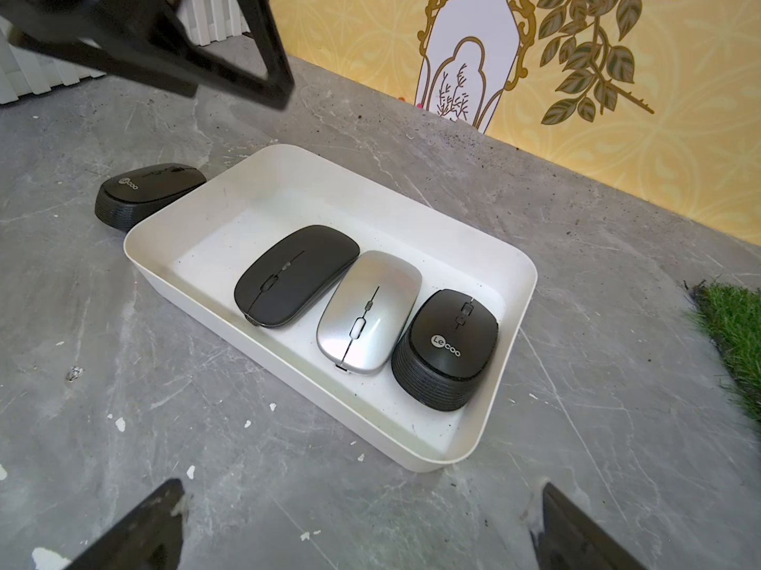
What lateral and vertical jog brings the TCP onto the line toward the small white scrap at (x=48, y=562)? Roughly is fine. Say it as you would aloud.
Left: fifteen centimetres, down: ten centimetres.
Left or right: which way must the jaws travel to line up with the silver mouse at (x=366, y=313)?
Right.
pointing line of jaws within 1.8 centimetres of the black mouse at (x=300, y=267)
Nope.
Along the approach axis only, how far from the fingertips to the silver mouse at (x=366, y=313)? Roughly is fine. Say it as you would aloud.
Sixteen centimetres.
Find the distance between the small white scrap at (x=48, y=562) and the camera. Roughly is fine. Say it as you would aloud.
Seventeen centimetres.
